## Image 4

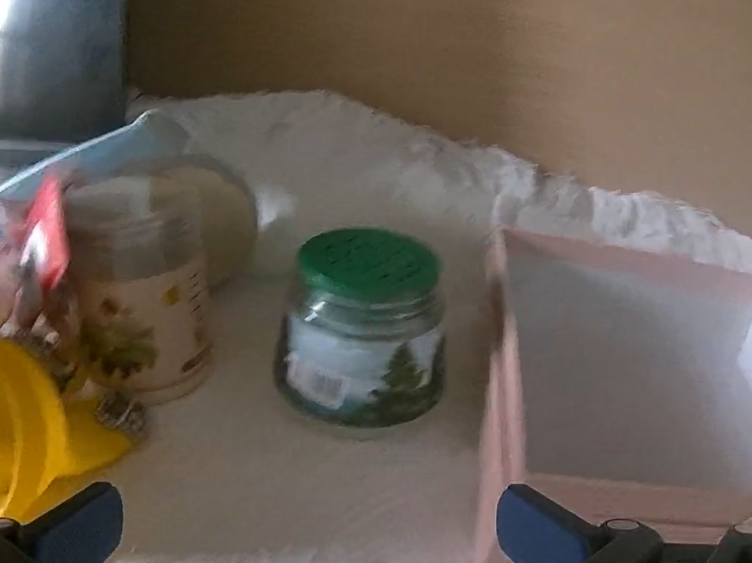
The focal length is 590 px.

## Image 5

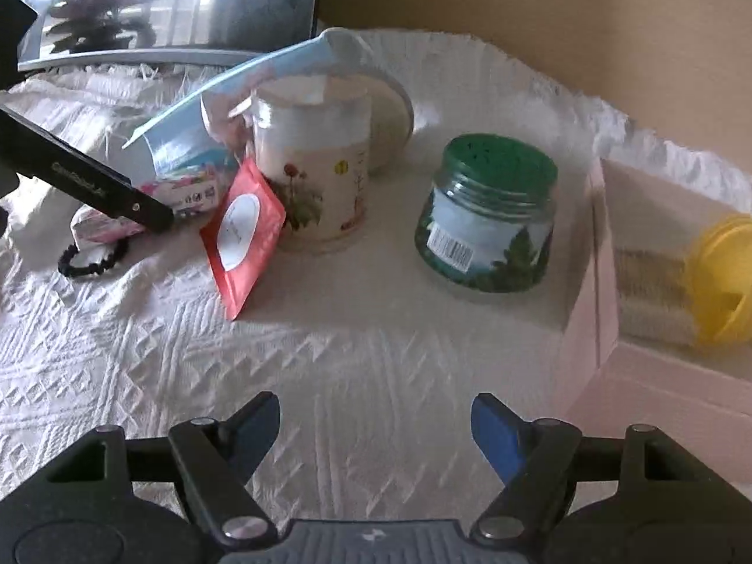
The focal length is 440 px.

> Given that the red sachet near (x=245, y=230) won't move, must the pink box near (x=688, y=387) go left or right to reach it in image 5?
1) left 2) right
1
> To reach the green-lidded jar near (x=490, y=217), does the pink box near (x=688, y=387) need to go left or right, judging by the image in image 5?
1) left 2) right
1
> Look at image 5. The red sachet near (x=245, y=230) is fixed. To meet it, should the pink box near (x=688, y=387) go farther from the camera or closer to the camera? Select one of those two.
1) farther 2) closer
1
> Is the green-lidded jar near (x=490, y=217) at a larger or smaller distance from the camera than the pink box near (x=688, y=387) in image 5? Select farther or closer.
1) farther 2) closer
1
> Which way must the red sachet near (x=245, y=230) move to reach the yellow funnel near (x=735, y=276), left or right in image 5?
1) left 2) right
2
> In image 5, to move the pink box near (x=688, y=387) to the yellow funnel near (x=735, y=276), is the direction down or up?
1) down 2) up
2
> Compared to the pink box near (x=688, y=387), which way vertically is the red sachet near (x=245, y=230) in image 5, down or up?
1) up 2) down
1
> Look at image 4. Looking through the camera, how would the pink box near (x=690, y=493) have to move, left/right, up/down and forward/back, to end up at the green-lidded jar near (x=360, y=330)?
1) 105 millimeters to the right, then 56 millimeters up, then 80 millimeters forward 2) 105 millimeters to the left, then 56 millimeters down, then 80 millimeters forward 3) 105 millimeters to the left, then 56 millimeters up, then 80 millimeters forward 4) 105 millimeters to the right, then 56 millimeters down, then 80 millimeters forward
3
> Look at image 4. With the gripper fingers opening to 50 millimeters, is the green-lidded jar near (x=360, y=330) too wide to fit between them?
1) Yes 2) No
1
